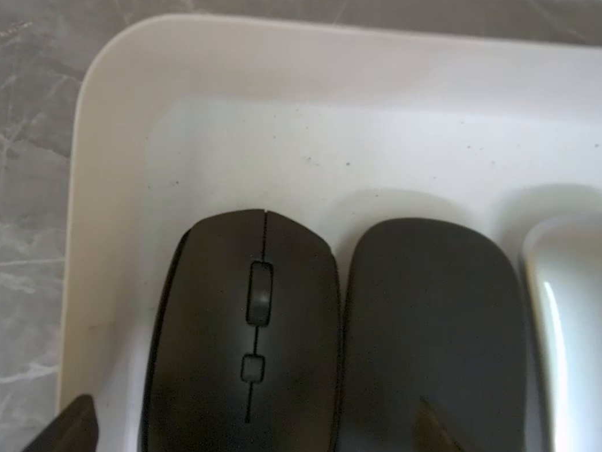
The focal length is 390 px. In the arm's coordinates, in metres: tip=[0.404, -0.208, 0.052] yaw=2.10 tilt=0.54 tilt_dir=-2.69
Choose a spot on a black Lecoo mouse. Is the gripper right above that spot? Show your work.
Black Lecoo mouse: pixel (238, 373)
Where the gripper would land: (245, 399)
Error right in the image ≈ -0.001 m
Error up in the image ≈ 0.005 m
Image right, in the arm's axes = (cos(yaw), sin(yaw)) = (cos(2.10), sin(2.10)) = (-0.505, 0.863)
Image up, in the arm's axes = (-sin(yaw), cos(yaw)) = (-0.863, -0.505)
Move = error right × image right + error up × image up = -0.001 × (-0.505, 0.863) + 0.005 × (-0.863, -0.505) = (-0.004, -0.003) m
Goal = tip + move = (0.404, -0.208) + (-0.004, -0.003) = (0.400, -0.211) m
Length of the move = √((-0.004)² + (-0.003)²) = 0.005 m
Lined up (within 0.02 m)? 0.005 < 0.02, so yes
